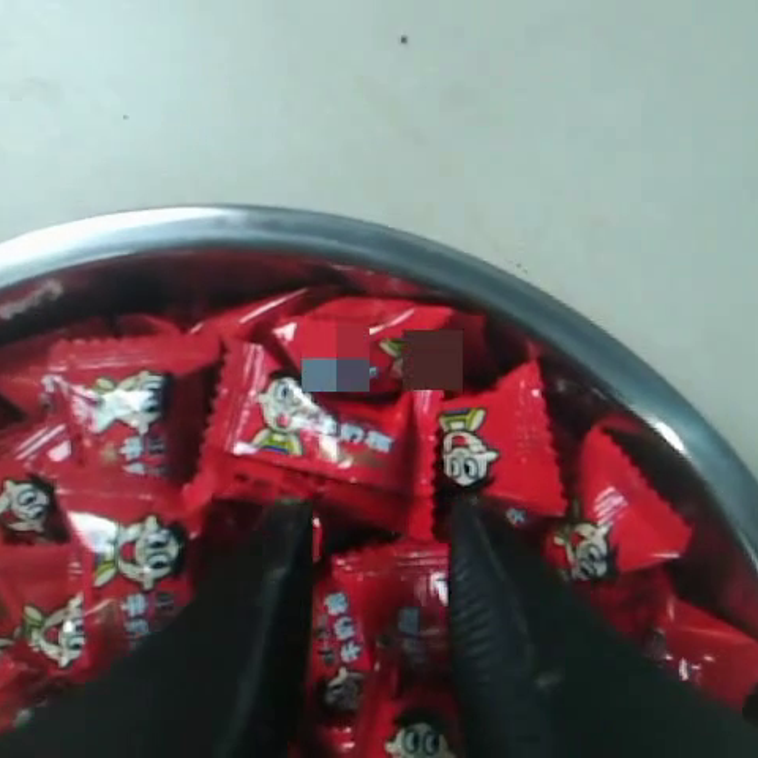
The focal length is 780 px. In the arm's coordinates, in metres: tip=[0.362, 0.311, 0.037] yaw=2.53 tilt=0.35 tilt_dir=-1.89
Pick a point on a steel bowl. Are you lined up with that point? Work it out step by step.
Steel bowl: pixel (169, 256)
Going straight down, the gripper lands at: (394, 515)
Error right in the image: about -0.043 m
Error up in the image: about 0.047 m
Image right, in the arm's axes = (cos(yaw), sin(yaw)) = (cos(2.53), sin(2.53)) = (-0.819, 0.574)
Image up, in the arm's axes = (-sin(yaw), cos(yaw)) = (-0.574, -0.819)
Move = error right * image right + error up * image up = -0.043 * (-0.819, 0.574) + 0.047 * (-0.574, -0.819) = (0.008, -0.063) m
Target = tip + move = (0.362, 0.311) + (0.008, -0.063) = (0.370, 0.248) m
Distance to move = sqrt(0.008^2 + (-0.063)^2) = 0.064 m
Lined up (within 0.02 m)? 0.064 >= 0.02, so no
